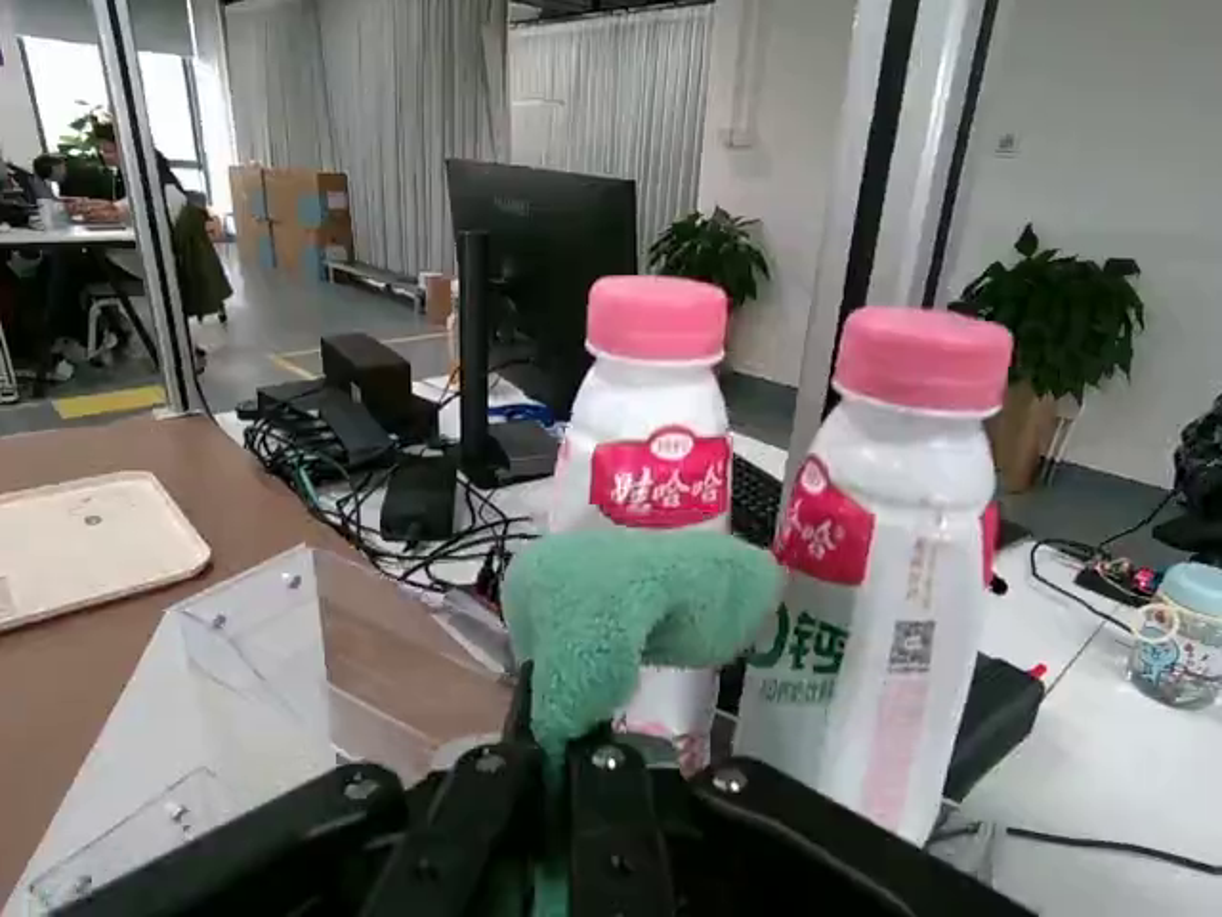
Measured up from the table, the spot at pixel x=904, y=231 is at 40.8 centimeters.
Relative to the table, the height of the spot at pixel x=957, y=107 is 44.8 centimeters.
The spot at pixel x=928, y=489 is 35.7 centimeters above the table.
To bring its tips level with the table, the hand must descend 31.4 centimeters.
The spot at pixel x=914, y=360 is 38.6 centimeters above the table.
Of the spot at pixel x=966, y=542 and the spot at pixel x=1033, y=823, the spot at pixel x=966, y=542 is higher.
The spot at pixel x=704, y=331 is 38.2 centimeters above the table.
